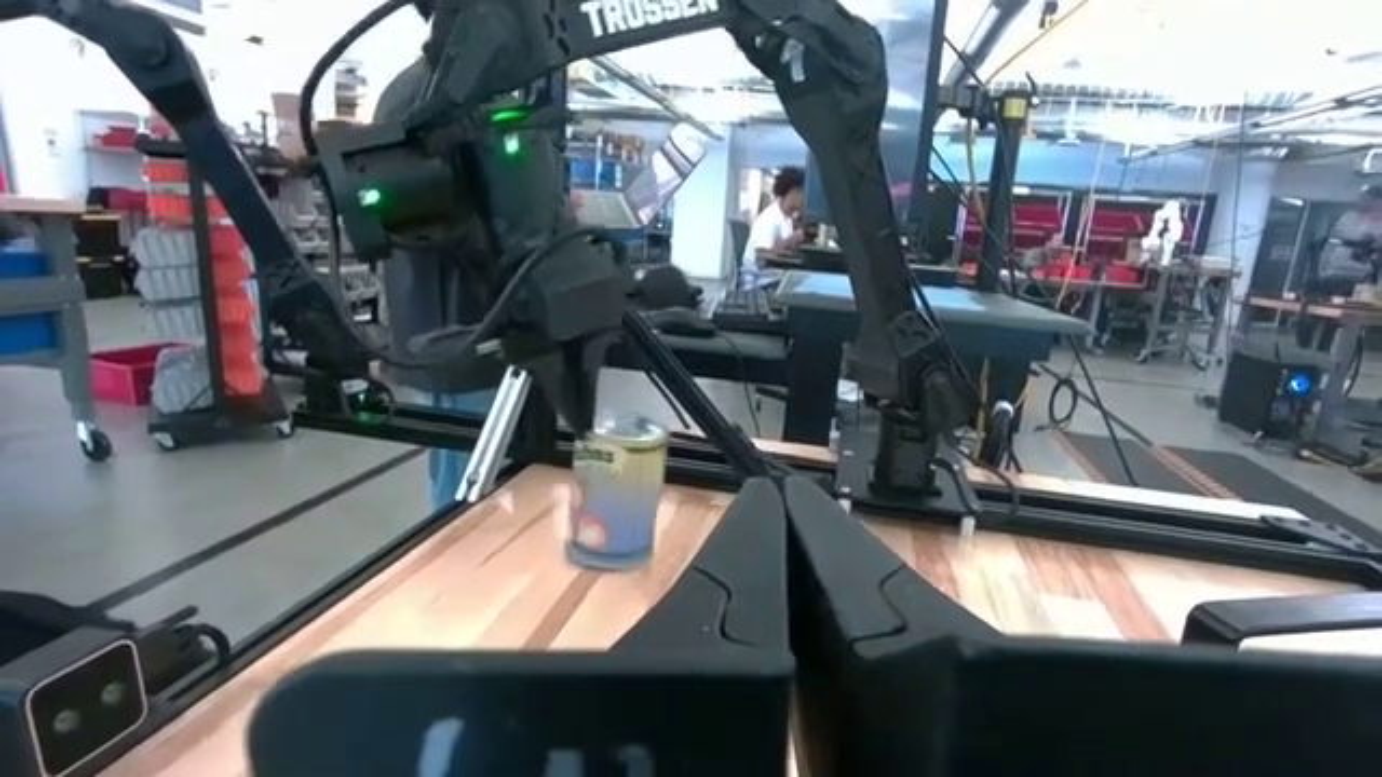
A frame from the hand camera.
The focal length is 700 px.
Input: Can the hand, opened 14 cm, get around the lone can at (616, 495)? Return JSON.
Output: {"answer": true}
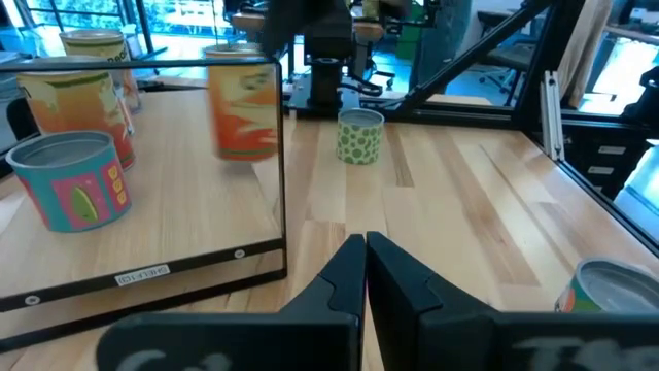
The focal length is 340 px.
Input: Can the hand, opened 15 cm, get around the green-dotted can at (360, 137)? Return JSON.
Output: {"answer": true}
